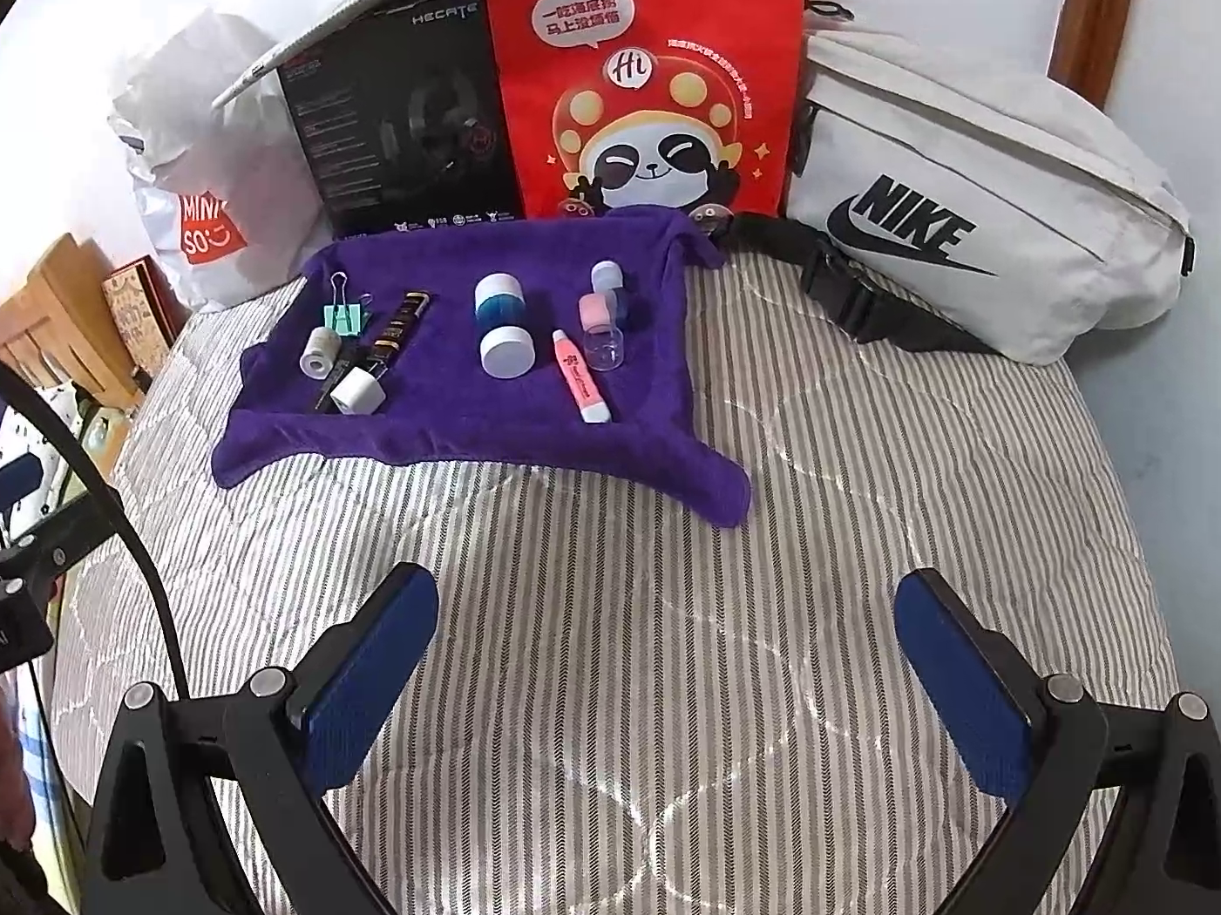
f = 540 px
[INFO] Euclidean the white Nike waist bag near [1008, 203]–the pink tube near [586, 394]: 31.6 cm
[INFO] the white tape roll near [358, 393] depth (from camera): 32.1 cm
